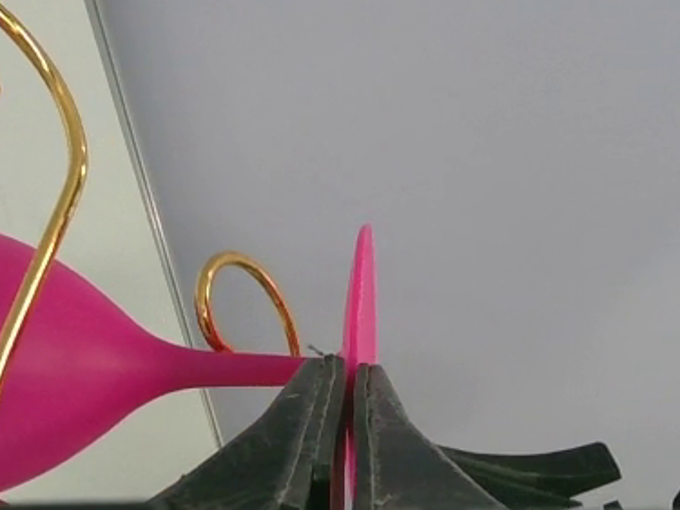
**Question:** What's the camera depth reading for the spot at pixel [622, 365]?
A: 1.242 m
B: 0.696 m
C: 2.216 m
**Answer:** B

**Question:** How much distance separates the camera from the spot at pixel [519, 247]?
A: 0.697 m
B: 1.357 m
**Answer:** A

**Question:** From where this photo was taken, how far away is the spot at pixel [102, 166]?
A: 0.395 m
B: 0.679 m
**Answer:** B

**Question:** Depth estimate for the spot at pixel [180, 331], please.
A: 0.739 m
B: 0.508 m
**Answer:** A

**Question:** Give an estimate of the distance between the spot at pixel [622, 365] and the spot at pixel [323, 122].
A: 0.390 m
B: 0.807 m
**Answer:** A

**Question:** I need to know if the spot at pixel [546, 282] is closer than 0.9 m to the camera.
A: Yes
B: No
**Answer:** A

